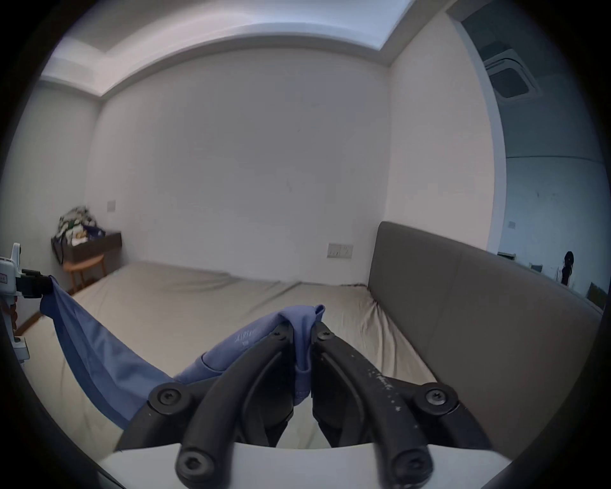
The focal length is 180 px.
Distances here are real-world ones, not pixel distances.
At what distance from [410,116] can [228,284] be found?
5.232 feet

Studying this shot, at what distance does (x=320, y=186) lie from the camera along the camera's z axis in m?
1.138

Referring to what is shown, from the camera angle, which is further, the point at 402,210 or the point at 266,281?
the point at 266,281

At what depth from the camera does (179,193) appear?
3.596 ft

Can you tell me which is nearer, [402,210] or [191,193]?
[402,210]

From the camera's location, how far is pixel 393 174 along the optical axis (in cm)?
106.5

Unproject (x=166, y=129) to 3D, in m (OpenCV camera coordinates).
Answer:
(-1.122, -0.928, 0.960)

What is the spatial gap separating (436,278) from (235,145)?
1.357m

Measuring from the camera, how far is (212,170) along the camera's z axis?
107.7cm

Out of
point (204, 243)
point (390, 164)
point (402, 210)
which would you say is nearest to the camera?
point (402, 210)

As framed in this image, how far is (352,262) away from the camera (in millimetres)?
1264

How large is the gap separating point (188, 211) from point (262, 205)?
573mm

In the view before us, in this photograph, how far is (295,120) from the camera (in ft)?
3.368

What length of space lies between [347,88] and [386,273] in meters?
1.324

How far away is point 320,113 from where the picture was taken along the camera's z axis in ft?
3.338

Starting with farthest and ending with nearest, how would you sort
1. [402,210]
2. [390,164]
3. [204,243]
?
[204,243] > [390,164] > [402,210]

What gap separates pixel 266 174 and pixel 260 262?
0.603 meters

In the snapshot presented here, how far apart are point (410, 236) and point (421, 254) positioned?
0.138 meters

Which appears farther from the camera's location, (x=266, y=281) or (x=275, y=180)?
(x=266, y=281)

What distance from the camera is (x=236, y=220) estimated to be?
1165 millimetres

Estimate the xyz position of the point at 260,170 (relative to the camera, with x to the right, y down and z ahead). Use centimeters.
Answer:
(-30.0, -48.9, 109.9)

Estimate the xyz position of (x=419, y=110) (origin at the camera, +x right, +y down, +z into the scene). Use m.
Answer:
(0.649, -0.765, 0.702)

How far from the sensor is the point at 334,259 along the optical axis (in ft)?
4.118
